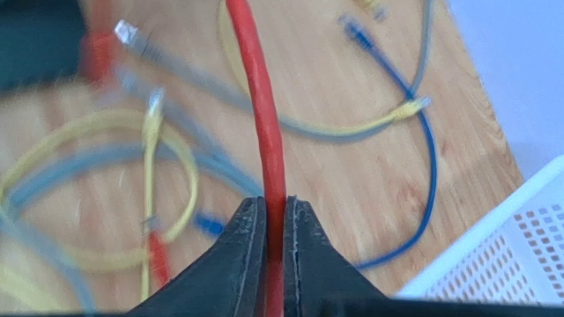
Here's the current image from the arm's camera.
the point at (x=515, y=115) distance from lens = 24 inches
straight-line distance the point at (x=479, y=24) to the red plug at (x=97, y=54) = 16 inches
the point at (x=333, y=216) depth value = 20 inches
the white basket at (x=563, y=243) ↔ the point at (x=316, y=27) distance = 13 inches
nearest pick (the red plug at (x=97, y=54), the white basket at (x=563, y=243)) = the red plug
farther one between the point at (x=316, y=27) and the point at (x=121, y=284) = the point at (x=316, y=27)
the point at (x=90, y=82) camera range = 18 inches
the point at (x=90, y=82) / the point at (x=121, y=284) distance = 6 inches
